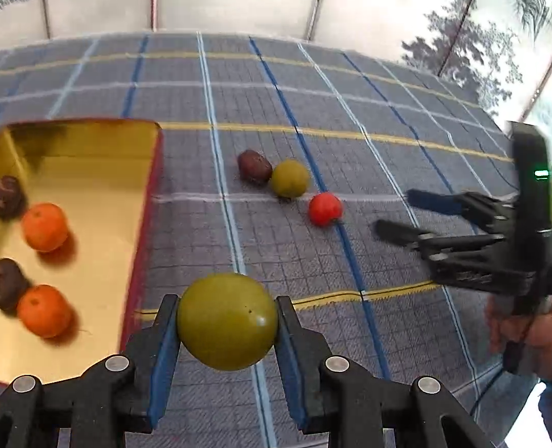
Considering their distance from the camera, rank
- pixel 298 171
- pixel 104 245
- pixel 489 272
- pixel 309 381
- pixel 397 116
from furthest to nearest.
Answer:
pixel 397 116 > pixel 298 171 > pixel 104 245 > pixel 489 272 > pixel 309 381

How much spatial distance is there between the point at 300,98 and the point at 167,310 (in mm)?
405

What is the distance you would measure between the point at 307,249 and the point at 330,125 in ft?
0.69

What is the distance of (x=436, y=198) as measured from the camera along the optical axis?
0.911ft

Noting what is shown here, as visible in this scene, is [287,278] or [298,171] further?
[298,171]

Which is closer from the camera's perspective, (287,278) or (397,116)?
(287,278)

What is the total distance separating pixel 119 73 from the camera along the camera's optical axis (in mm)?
391

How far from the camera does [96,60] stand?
41.1 centimetres

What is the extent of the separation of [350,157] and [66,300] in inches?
13.15

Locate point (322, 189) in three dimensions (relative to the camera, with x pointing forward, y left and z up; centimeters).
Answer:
(32.5, -4.9, 3.6)

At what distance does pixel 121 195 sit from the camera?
26.0cm

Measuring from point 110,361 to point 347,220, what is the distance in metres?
0.27

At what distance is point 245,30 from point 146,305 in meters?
0.93

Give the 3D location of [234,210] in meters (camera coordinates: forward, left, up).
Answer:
(0.281, 0.037, 0.012)

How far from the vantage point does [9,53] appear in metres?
0.40

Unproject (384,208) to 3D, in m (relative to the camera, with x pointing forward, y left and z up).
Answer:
(0.332, -0.120, 0.017)

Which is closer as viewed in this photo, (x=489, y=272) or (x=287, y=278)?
(x=489, y=272)

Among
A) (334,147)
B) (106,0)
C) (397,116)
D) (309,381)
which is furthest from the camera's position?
(106,0)

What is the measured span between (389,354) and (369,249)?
101mm

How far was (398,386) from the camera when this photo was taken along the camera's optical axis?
7.2 cm

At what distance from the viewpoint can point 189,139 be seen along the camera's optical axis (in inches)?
12.82

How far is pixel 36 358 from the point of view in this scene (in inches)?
6.25

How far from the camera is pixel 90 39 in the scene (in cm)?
46.5
